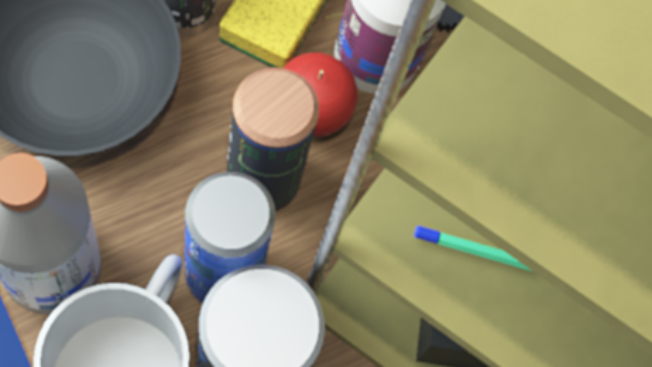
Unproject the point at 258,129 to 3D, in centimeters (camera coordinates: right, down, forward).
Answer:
(-4.1, -3.3, 69.7)

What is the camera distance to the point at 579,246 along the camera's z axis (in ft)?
1.669

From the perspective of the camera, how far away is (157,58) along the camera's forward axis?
83.0cm

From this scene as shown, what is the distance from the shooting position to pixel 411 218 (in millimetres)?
662

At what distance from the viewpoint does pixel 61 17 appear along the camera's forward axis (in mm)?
845

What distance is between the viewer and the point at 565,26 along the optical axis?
14.77 inches

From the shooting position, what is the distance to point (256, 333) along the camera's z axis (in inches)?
26.69

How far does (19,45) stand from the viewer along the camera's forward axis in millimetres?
834

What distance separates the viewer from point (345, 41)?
0.827 m

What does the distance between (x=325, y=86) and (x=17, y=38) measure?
23.1 centimetres

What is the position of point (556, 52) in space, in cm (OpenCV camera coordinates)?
(7.4, -4.2, 37.1)

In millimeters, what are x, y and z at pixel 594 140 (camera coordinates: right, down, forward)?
(121, -20, 527)

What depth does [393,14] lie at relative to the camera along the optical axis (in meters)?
0.758
